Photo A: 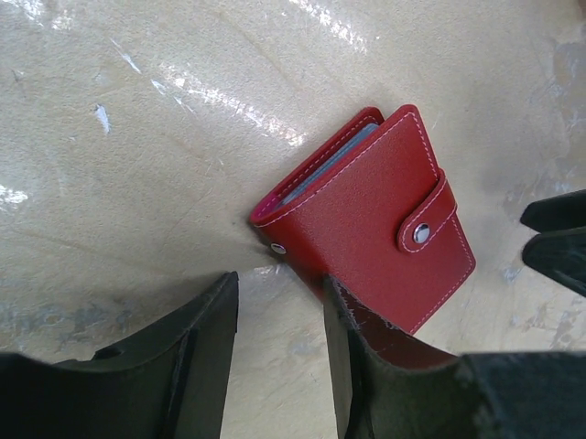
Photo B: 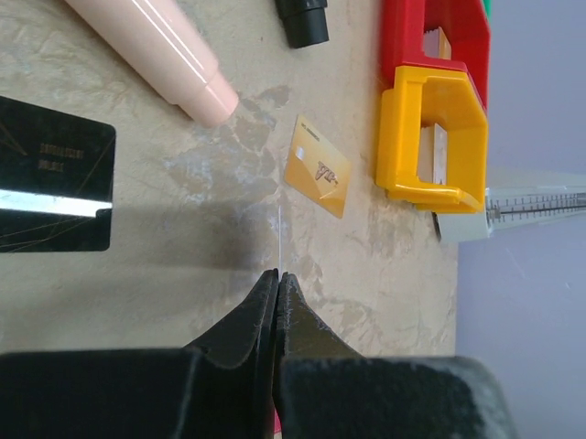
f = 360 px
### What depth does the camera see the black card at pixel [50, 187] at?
13.3 cm

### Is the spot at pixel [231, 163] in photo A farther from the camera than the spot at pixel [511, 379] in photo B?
nope

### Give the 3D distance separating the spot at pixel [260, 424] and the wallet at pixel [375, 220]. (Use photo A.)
12.4 cm

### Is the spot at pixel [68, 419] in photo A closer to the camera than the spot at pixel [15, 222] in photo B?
yep

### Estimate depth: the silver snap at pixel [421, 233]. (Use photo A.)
15.8 cm

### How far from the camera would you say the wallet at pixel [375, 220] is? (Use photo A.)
14.9 cm

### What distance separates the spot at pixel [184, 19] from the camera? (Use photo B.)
14.6 cm

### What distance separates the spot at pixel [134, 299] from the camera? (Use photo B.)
16.0 cm

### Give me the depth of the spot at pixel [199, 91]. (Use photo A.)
12.2 cm

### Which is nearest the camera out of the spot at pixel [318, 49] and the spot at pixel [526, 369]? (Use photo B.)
the spot at pixel [318, 49]

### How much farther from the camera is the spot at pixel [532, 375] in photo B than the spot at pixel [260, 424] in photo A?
42.8 cm

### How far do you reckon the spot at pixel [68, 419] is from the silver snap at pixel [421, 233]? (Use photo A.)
14.3 cm

